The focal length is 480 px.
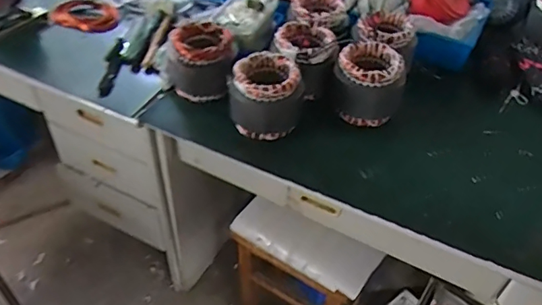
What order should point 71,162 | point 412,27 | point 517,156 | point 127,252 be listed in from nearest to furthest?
point 517,156 → point 412,27 → point 71,162 → point 127,252

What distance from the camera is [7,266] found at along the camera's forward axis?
169.0cm

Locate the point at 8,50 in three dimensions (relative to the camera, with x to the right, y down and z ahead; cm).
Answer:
(-69.8, -27.1, 128.0)

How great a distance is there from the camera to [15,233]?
1.785 meters

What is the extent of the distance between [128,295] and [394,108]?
1.123 meters

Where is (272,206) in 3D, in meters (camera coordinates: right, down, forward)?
(0.004, 0.140, 1.255)

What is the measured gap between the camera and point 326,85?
107.8 cm

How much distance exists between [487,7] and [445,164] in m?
0.550

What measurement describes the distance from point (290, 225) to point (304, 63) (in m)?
0.430

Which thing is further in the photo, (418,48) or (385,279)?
(385,279)

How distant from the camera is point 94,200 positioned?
4.950 feet

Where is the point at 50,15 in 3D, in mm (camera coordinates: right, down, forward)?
(-608, -379, 1330)

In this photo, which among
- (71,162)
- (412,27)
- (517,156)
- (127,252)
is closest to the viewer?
(517,156)

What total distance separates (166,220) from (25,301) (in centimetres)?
64.9

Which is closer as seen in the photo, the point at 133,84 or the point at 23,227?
the point at 133,84

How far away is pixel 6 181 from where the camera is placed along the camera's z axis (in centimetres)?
199.8

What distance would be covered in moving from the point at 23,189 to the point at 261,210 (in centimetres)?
115.1

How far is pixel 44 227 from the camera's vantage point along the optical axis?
1827mm

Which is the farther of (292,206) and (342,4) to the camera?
(342,4)

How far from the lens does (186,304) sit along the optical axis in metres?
1.604

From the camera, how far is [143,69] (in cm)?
117.9

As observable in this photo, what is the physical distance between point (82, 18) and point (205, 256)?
85.2 centimetres

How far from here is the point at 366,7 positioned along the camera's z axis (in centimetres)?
110.3
